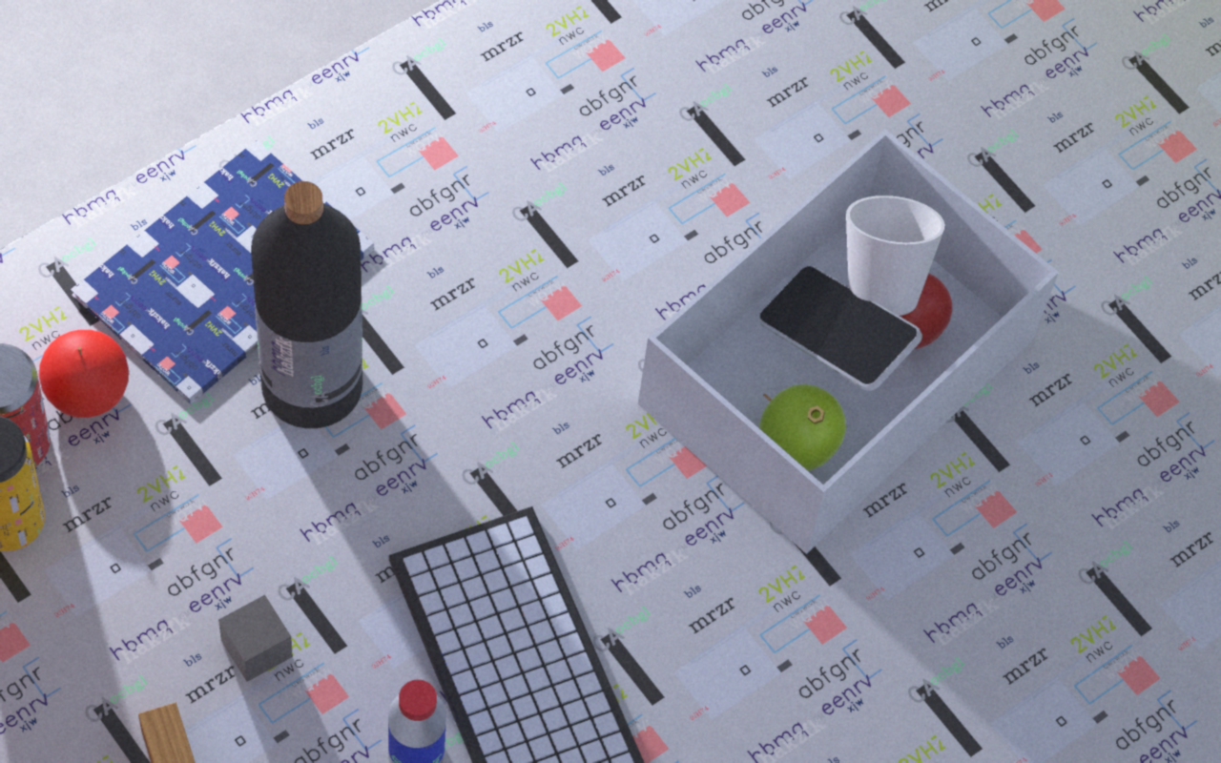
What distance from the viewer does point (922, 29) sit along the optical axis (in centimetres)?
293.3

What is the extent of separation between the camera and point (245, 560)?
8.646ft

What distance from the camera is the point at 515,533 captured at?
2644 mm

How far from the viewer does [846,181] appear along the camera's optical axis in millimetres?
2737

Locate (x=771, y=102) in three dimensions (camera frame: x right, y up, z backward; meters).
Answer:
(0.148, 0.257, -2.884)

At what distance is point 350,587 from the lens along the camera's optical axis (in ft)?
8.627

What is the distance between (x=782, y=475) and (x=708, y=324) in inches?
6.98

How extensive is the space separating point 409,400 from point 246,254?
0.657ft

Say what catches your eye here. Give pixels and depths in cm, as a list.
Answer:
- bottle (417, 725): 246.6 cm
- phone (839, 327): 266.5 cm

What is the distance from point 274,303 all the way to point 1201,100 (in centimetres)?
93.2

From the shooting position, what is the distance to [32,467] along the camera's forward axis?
8.356 feet

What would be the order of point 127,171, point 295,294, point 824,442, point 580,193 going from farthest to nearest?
point 127,171 > point 580,193 > point 824,442 > point 295,294

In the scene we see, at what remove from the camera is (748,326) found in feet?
9.082

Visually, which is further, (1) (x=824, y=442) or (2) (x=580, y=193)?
(2) (x=580, y=193)

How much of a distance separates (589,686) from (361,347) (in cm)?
34.5

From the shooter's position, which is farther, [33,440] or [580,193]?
[580,193]

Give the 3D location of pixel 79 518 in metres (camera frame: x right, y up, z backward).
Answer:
(-0.448, -0.115, -2.644)

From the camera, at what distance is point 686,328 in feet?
8.762
